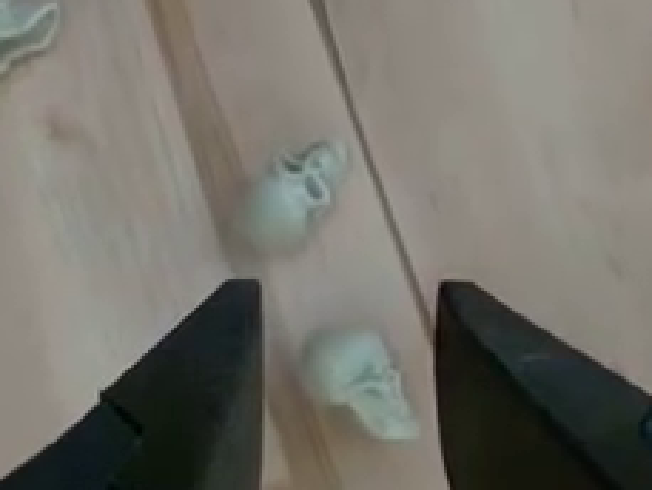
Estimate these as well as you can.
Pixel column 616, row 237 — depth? 23.9 cm from the camera.
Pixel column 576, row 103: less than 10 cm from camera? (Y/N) N.
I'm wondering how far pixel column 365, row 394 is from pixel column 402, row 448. Around 2.4 cm.
